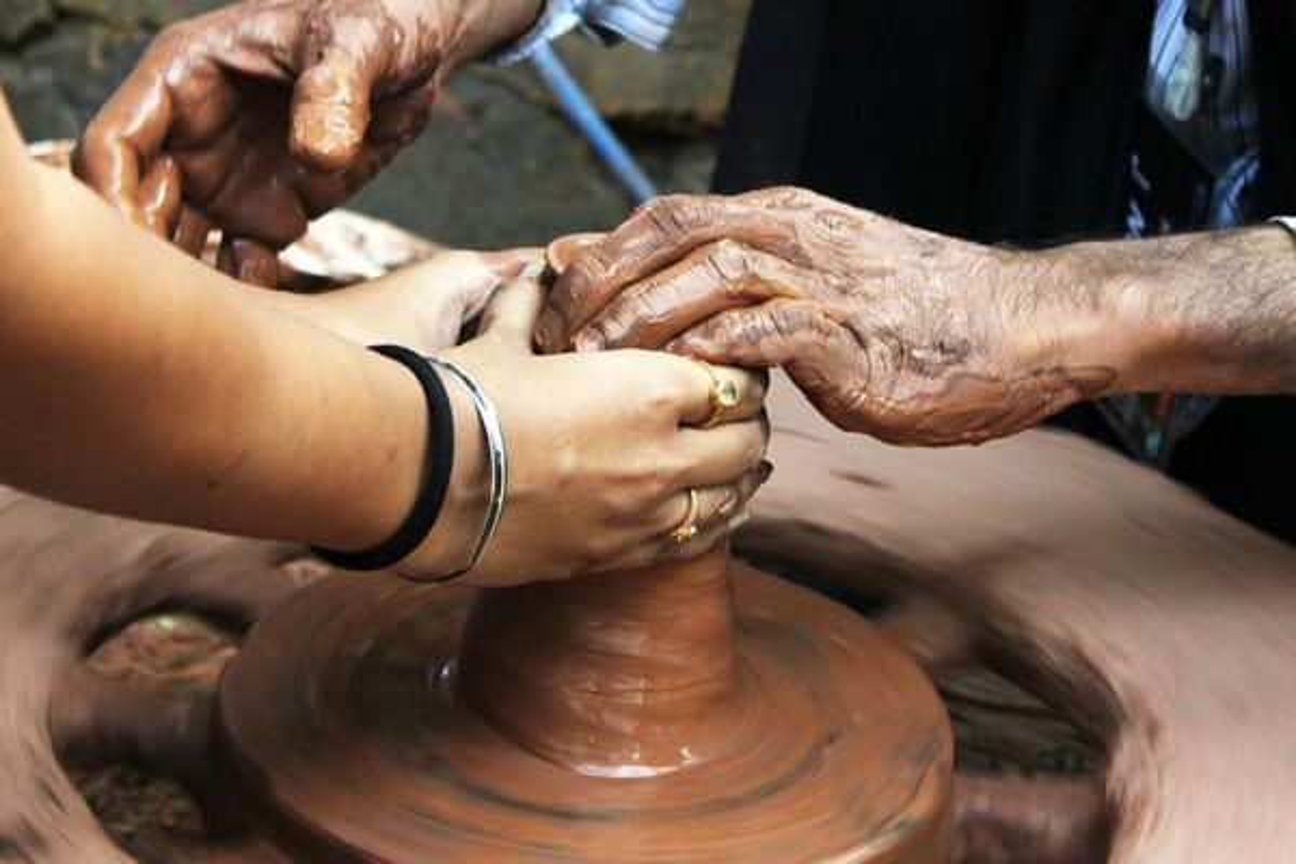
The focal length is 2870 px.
From where the camera stands, is the black bracelet or pixel 1050,510 closer? The black bracelet
The black bracelet at pixel 428,480 to the silver bangle at pixel 495,467, how far? Round it. Approx. 2 cm
Find the depth of pixel 387,664. Round it. Approx. 94 cm
distance from camera to the silver bangle at pixel 495,467? Round it. Approx. 82 cm
